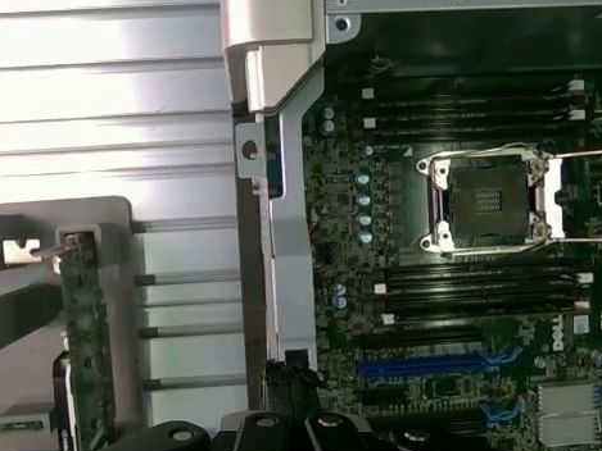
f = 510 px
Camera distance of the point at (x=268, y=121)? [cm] around 22.5 cm
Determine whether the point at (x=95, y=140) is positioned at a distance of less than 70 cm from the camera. yes
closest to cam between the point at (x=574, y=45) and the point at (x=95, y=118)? the point at (x=574, y=45)
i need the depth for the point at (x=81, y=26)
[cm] around 36.1 cm
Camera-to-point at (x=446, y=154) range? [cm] around 37.0 cm
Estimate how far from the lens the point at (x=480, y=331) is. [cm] around 37.3 cm
